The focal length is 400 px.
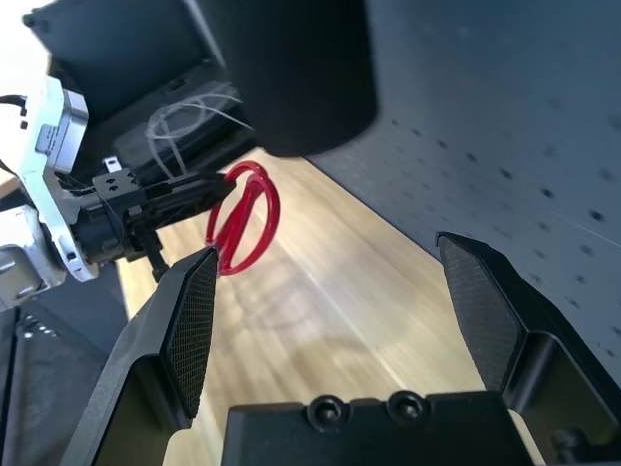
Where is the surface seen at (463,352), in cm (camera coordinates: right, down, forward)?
(12.3, 9.6, 31.6)

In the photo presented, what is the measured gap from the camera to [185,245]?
541mm

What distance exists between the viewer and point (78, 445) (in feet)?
0.213

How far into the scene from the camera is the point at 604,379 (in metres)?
0.070

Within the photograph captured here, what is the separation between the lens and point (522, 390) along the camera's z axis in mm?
88

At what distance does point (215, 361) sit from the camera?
1.271 feet

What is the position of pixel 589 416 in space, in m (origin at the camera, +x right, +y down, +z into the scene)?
(0.049, 0.032, 0.069)

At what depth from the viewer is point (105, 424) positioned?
6.8cm

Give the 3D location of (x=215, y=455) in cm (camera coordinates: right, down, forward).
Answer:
(-7.8, 18.4, 32.3)

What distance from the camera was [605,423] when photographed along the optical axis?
6.6 cm

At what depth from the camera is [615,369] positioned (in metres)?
0.242

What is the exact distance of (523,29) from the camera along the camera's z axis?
0.543 feet
